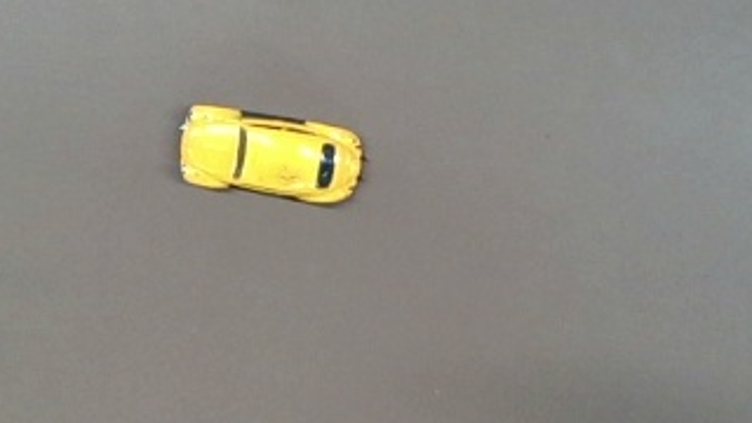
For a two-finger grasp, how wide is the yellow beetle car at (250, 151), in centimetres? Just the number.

4.4

